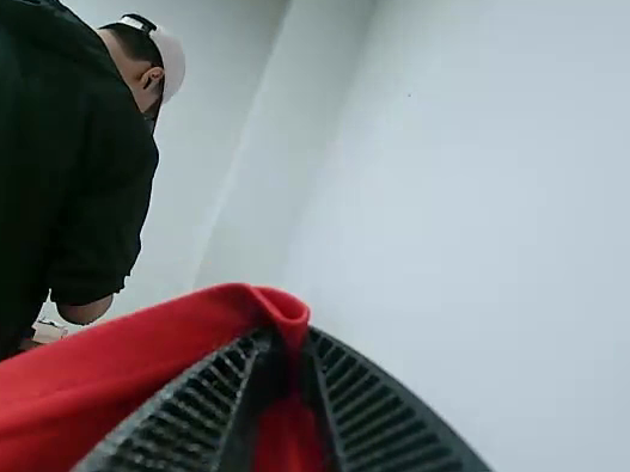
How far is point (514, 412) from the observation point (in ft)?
2.074

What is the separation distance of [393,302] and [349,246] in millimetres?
225

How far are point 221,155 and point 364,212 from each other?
1.615ft

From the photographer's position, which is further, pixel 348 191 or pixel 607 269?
pixel 348 191

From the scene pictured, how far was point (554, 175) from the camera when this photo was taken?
70.2cm

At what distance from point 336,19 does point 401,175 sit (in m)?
0.600

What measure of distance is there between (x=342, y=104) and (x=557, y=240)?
844 mm

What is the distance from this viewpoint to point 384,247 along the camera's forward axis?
1000mm

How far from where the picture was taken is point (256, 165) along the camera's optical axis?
1.352m

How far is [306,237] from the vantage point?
1308mm

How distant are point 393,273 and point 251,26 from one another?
0.869 metres

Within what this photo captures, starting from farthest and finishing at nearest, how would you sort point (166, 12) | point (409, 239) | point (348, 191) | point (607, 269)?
point (166, 12) → point (348, 191) → point (409, 239) → point (607, 269)

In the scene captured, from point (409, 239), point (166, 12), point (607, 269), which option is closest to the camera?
point (607, 269)

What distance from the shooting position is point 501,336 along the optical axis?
690 mm

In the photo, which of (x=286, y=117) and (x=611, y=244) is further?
(x=286, y=117)

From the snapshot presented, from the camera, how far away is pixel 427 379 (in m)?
0.784

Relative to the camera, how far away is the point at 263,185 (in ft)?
4.431

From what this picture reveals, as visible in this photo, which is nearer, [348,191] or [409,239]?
[409,239]

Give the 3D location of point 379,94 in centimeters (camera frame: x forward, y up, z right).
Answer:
(121.9, 31.7, 14.5)

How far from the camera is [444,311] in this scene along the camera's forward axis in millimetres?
802

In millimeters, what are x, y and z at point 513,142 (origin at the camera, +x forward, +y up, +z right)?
(792, 136, 289)

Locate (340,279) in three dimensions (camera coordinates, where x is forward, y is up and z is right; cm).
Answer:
(110.1, -8.8, 5.1)

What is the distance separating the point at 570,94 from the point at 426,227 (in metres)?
0.296
